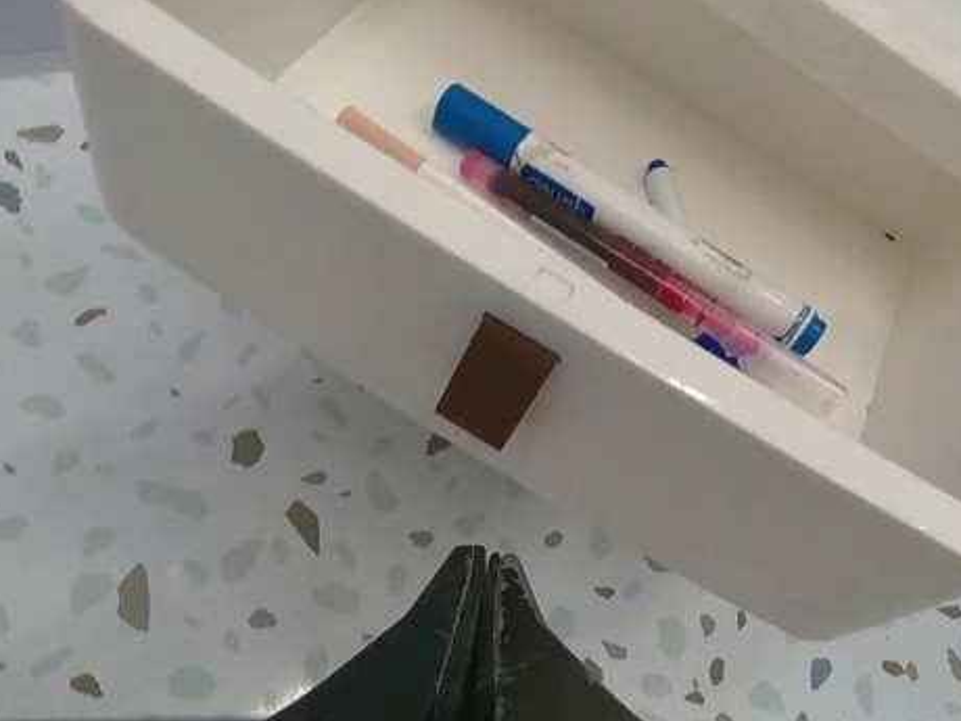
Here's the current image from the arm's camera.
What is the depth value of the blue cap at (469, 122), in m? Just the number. 0.26
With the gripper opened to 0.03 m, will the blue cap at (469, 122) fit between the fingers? Yes.
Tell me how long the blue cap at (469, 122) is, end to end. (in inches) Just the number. 1
